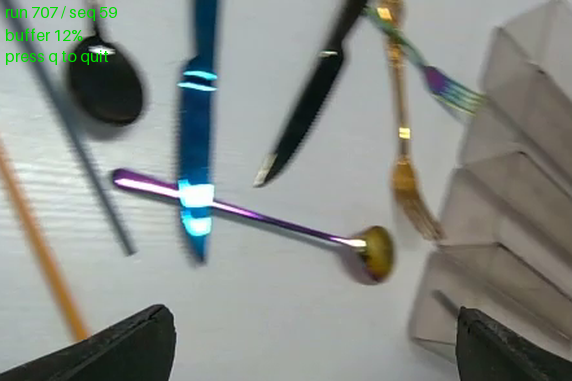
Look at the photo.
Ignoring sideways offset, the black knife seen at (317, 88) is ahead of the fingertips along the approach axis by 22.9 centimeters.
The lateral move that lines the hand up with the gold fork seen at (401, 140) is 5.8 centimeters right.
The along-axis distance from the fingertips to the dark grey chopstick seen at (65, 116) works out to 13.8 centimeters.
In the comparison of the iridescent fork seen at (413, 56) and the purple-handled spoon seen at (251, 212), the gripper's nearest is the purple-handled spoon.
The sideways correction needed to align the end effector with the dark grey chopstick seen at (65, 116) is 13.2 centimeters left.
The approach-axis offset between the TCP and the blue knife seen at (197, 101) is 17.6 centimeters.
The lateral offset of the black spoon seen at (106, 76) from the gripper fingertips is 11.0 centimeters left.
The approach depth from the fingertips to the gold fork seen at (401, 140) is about 24.1 centimeters.
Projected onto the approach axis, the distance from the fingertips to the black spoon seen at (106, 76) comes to 15.3 centimeters.
